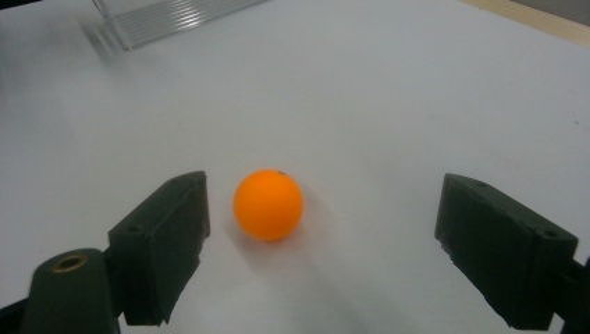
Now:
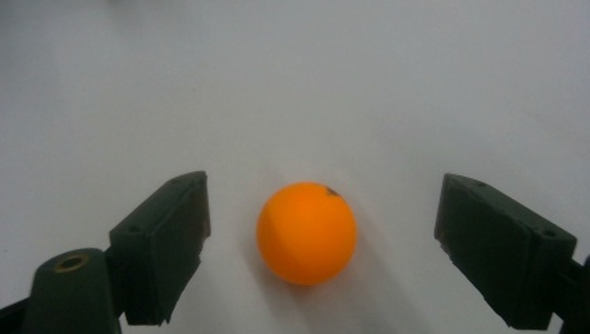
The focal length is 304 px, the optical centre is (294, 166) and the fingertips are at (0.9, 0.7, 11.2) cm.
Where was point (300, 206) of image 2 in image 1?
[266, 185]
